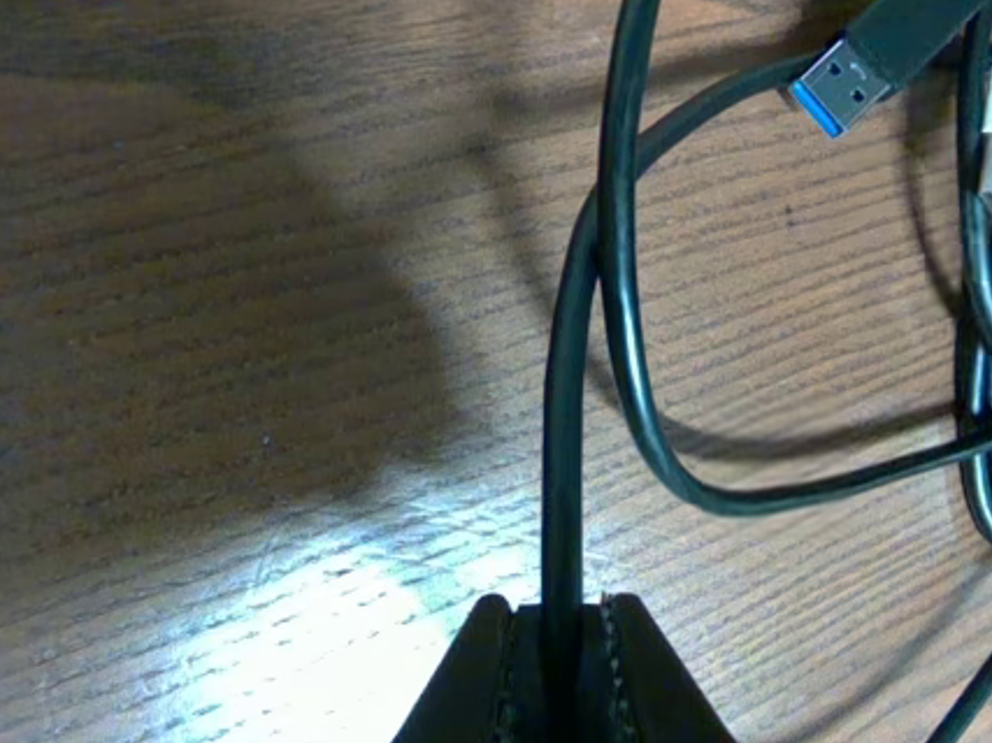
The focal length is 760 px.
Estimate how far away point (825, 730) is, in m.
0.167
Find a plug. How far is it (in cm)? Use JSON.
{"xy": [877, 63], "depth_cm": 13.2}
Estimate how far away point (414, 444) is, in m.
0.117
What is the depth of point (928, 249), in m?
0.160
